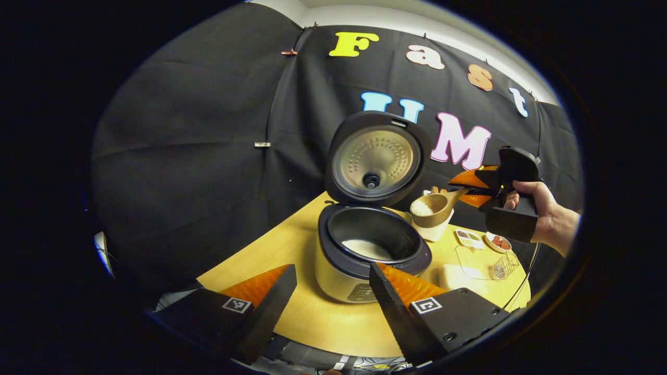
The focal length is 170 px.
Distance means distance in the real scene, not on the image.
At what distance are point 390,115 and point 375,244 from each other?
0.373 metres

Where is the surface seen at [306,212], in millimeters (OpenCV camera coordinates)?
(-113, 102, 663)

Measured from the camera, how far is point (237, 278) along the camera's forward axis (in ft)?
0.918

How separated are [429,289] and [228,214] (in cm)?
94.2

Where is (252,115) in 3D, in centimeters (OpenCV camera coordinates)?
(-43.2, -45.1, 71.8)

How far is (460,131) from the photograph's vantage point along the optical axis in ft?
2.138

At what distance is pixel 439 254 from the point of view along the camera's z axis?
48.1cm

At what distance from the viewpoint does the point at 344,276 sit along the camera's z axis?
0.740 ft

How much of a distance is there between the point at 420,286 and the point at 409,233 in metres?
0.297

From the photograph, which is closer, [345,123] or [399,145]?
[345,123]

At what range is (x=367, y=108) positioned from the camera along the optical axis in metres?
0.774

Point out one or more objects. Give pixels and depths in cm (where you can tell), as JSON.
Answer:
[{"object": "wooden spoon", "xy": [430, 211]}, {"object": "rice cooker", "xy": [372, 244], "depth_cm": 43.9}, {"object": "wire rack", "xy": [503, 265]}]

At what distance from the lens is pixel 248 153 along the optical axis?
798 millimetres

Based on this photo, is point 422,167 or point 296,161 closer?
point 422,167

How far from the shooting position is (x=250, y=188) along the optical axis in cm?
88.2

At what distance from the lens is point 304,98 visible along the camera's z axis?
82.9 centimetres

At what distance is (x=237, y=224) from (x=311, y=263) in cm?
68.0

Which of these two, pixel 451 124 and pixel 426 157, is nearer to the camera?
pixel 426 157
